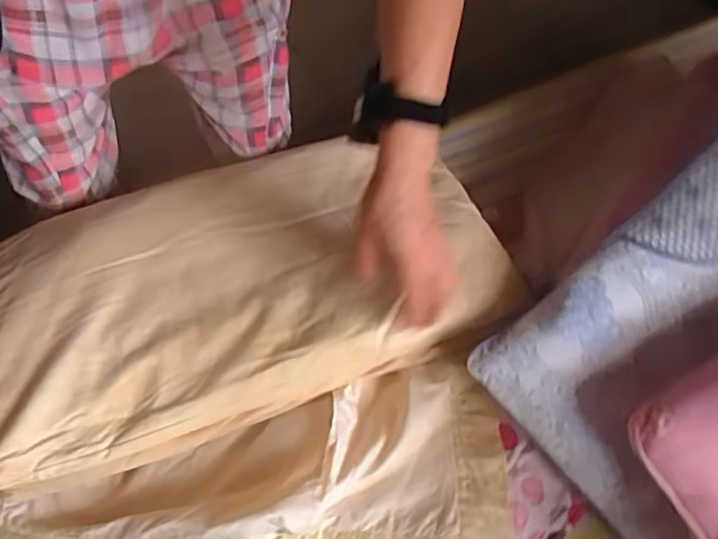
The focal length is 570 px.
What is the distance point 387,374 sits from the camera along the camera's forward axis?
2.183ft

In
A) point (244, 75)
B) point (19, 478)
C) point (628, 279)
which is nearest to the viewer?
point (19, 478)

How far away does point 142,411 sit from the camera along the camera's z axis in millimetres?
564

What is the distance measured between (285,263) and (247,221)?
0.07 m

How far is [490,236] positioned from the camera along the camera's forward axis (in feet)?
2.28

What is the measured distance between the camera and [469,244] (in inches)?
27.34

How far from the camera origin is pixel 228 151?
0.78 meters

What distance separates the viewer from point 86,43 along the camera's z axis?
24.18 inches

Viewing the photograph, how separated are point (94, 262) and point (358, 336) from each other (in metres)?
0.31

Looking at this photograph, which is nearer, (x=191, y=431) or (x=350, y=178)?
(x=191, y=431)

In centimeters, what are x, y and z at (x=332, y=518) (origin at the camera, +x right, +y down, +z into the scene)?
(-2.9, 25.3, 57.0)

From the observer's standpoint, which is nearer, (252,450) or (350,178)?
(252,450)

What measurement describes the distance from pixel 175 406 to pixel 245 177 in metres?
0.29

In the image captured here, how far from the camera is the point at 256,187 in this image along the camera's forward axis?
27.19 inches

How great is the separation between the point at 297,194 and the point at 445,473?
0.36 m

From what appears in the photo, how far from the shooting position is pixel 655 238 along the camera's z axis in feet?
2.01

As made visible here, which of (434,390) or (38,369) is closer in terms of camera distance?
(38,369)

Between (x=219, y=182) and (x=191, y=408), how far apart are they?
0.28m

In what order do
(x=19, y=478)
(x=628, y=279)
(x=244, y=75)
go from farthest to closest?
(x=244, y=75) > (x=628, y=279) > (x=19, y=478)

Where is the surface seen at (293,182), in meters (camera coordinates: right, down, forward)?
(-0.084, -0.107, 0.703)

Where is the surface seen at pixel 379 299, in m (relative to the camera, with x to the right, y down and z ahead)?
(0.019, 0.033, 0.616)

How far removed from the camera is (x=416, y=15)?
0.47 meters

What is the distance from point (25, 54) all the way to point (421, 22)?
42.6 cm
